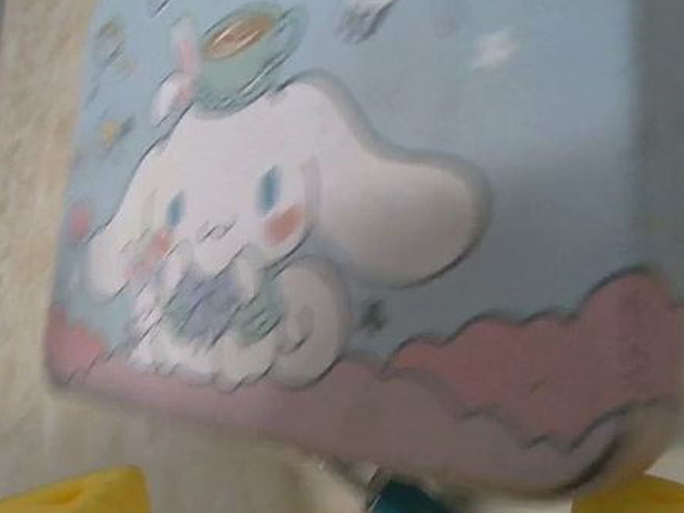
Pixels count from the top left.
How far is the pale-blue rectangular tin box at (405, 155) from where the picture was taken?
About 9.2 centimetres from the camera.
Tell me the distance from the viewpoint to point (197, 297).
12.6 centimetres.
What is the distance between point (640, 134) and point (437, 195), measured point to point?
About 2.8 centimetres apart.
Going by depth from the camera, is point (245, 358) the nearer one relative to point (592, 103)?
nope
